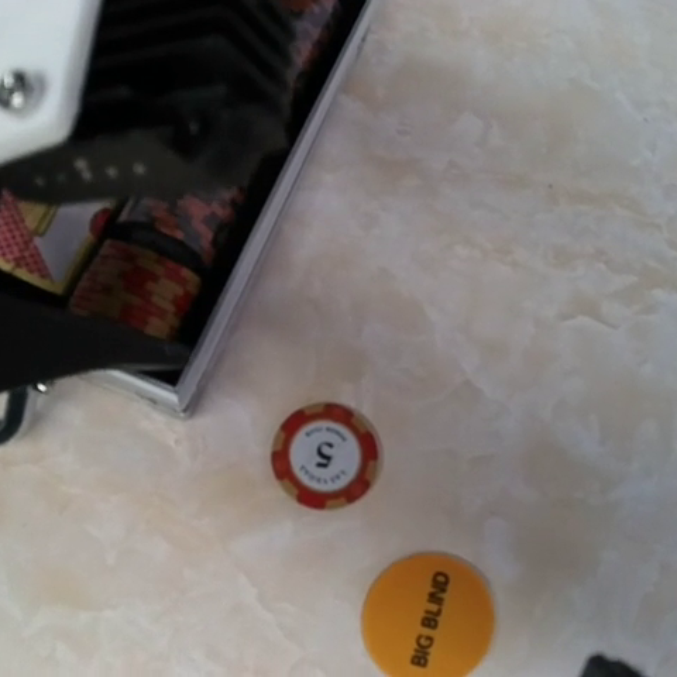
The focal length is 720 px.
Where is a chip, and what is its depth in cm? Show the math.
Position in the image: (327, 457)
Opposite edges: (274, 473), (376, 439)
Size in the image = sqrt((376 - 274)**2 + (473 - 439)**2) = 108 px
Real size ~ 4.0 cm
Distance from the camera = focal length * real size / size in the image = 720 * 4.0 / 108 = 26.7 cm
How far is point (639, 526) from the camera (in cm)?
25.8
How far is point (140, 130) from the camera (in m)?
0.09
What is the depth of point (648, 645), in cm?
24.3
